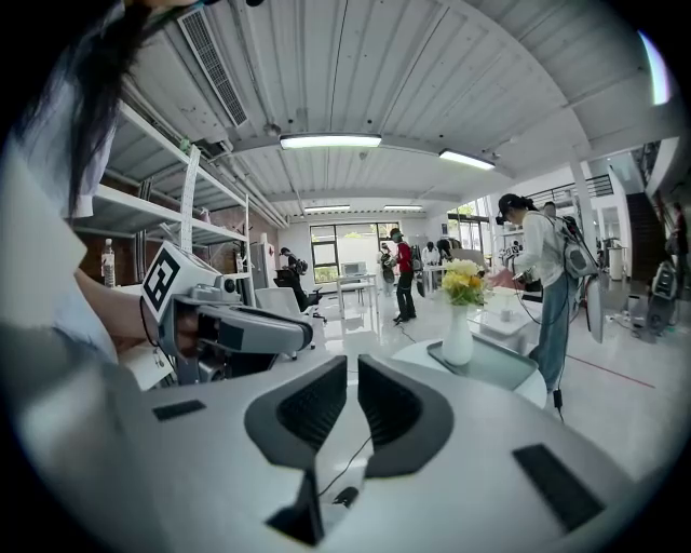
the flower at (x=463, y=285) z distance from camera: 0.42 m.
less depth (the spot at pixel (x=468, y=149) vs the spot at pixel (x=402, y=177)): The spot at pixel (x=468, y=149).
camera depth of the spot at pixel (x=457, y=287): 0.44 m.
the spot at pixel (x=375, y=186) camera distance: 3.64 m.
camera-to-spot at pixel (x=262, y=153) distance: 2.00 m.
straight-line distance the flower at (x=463, y=285) to the spot at pixel (x=402, y=177): 3.69 m.
the spot at pixel (x=427, y=145) depth: 2.04 m.
sensor-to-spot at pixel (x=352, y=126) distance: 1.75 m.
